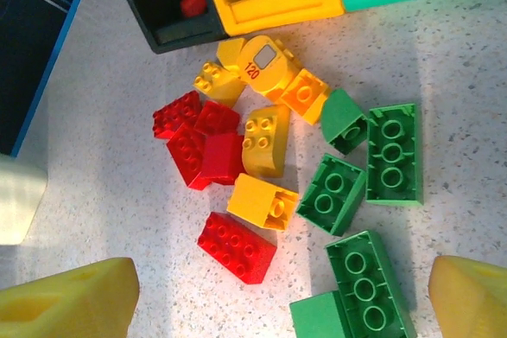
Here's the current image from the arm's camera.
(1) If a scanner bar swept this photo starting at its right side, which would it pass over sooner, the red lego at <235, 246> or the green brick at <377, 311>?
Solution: the green brick
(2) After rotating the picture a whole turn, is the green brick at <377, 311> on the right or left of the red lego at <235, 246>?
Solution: right
